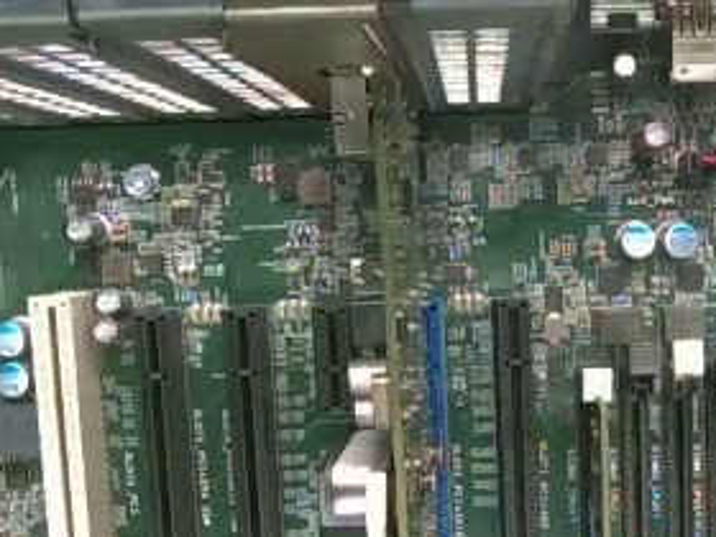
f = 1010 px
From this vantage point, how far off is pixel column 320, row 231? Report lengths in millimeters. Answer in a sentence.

It's 240 millimetres away.

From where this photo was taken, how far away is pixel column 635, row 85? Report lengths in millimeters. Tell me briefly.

Looks like 228 millimetres.

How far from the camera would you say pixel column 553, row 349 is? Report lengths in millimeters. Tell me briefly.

Close to 234 millimetres.

